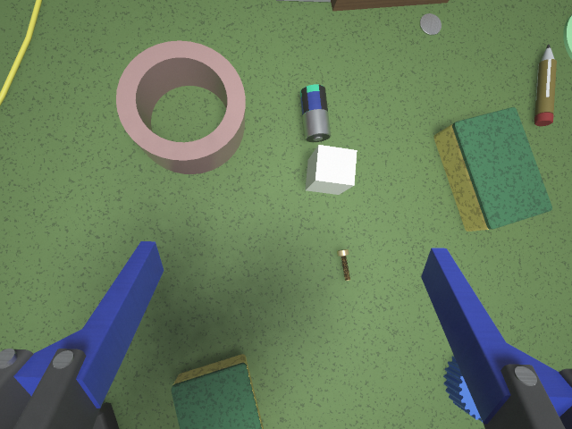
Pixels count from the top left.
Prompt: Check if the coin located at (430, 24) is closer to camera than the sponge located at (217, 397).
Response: nope

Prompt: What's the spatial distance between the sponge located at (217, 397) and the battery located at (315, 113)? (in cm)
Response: 26.5

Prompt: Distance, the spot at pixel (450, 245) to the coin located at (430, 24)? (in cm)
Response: 24.9

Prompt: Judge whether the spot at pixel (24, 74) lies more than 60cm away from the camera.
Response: nope

